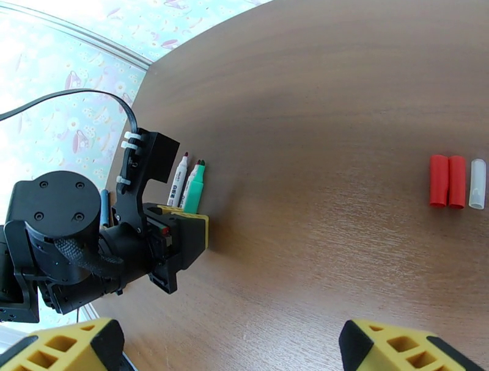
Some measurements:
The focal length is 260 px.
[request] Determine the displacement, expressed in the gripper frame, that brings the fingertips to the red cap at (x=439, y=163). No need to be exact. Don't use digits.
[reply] Fifteen centimetres right; four centimetres up; nine centimetres forward
